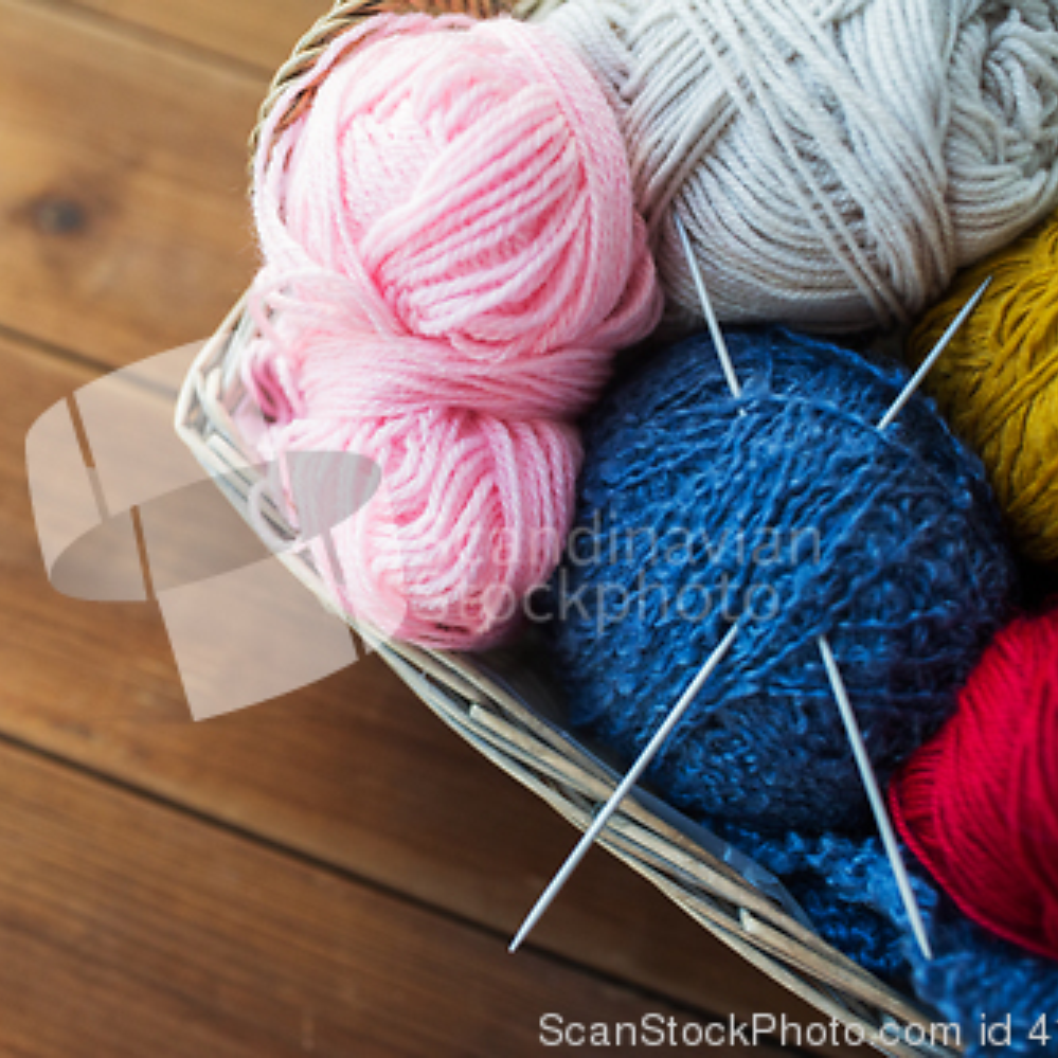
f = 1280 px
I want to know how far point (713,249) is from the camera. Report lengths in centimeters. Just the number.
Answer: 28.4
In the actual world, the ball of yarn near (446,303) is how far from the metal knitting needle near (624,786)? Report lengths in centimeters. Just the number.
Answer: 10.7
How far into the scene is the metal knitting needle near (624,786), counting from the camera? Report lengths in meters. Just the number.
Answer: 0.269
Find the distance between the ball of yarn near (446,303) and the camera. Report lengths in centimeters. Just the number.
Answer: 26.4
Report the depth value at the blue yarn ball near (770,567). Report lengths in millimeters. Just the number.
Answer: 263
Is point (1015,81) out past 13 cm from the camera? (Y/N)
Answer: Y
